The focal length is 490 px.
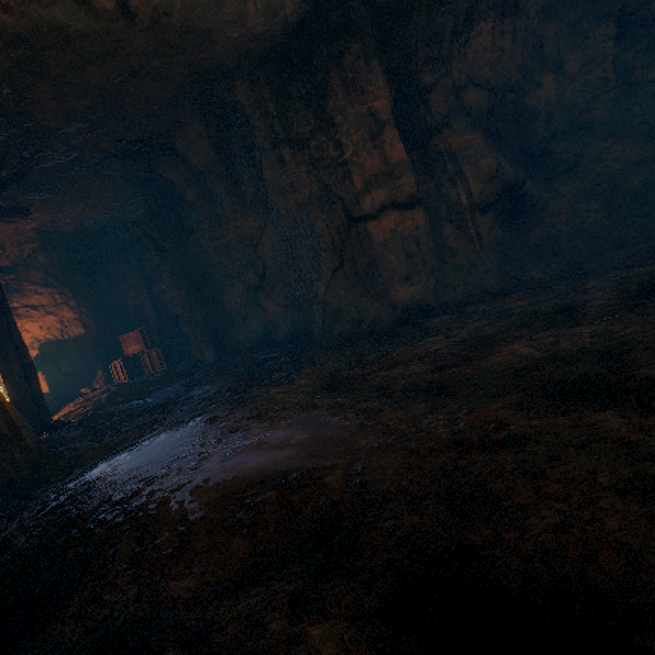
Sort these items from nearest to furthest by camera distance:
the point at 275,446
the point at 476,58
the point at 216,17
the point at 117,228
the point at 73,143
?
the point at 275,446, the point at 216,17, the point at 73,143, the point at 476,58, the point at 117,228

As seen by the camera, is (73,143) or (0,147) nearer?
(0,147)

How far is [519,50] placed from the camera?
8.45 m

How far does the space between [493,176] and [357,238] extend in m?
2.64

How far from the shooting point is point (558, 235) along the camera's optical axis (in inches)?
327

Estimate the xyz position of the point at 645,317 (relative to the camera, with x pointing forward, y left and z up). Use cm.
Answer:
(374, -228, 7)

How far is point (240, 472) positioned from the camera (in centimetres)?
275

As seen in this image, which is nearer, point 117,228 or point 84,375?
point 84,375

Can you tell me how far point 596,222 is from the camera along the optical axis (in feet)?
27.0

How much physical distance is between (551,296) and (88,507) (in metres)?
5.10

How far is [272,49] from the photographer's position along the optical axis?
22.8ft

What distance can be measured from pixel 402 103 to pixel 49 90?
5.35 metres

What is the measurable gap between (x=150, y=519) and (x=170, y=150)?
7.85 metres

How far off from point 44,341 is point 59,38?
31.5ft

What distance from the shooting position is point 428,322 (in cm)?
665

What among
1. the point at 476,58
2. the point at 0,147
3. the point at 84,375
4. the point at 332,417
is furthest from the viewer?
the point at 84,375

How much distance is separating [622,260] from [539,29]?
176 inches

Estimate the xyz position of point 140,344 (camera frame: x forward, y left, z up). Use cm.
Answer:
(1268, 507, -48)

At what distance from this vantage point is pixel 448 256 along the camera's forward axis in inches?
293

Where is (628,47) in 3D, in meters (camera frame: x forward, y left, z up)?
(9.15, -5.32, 4.99)

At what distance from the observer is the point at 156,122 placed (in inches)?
315

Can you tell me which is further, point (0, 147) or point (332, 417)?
point (0, 147)

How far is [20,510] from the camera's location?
3.83 meters
